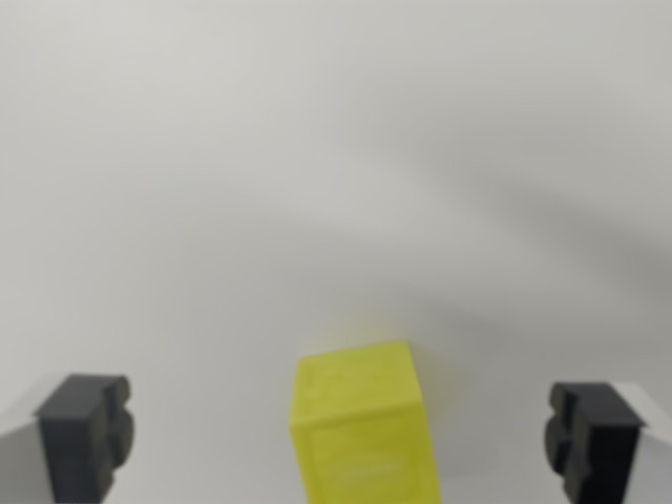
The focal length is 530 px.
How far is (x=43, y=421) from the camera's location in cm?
8.7

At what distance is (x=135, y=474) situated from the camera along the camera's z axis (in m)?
0.272

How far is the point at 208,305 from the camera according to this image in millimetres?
247

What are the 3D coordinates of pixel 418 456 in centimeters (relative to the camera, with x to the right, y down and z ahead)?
(2.9, 7.9, 20.8)

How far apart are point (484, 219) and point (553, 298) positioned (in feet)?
0.167

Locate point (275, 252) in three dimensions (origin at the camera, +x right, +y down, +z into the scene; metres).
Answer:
(-0.031, -0.001, 0.241)

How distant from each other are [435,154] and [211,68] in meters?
0.100

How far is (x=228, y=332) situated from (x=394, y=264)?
0.277 feet

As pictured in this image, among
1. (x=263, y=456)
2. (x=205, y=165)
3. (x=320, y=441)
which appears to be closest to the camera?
(x=320, y=441)

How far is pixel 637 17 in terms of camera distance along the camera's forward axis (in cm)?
21.5

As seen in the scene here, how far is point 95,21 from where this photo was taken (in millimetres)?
213

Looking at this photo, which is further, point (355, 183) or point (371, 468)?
point (355, 183)

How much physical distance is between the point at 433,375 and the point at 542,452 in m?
0.071

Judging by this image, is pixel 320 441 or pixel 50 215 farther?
pixel 50 215

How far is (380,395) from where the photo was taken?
0.210 meters

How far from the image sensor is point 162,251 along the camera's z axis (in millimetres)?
240

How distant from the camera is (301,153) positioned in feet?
0.750

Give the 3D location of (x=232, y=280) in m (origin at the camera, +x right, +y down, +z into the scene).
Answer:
(-0.051, 0.012, 0.244)

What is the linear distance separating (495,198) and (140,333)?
0.174 m

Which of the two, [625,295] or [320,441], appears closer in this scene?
[320,441]

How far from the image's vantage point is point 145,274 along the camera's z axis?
243mm

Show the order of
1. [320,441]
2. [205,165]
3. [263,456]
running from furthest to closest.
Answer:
[263,456]
[205,165]
[320,441]

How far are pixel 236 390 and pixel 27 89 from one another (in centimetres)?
16.0
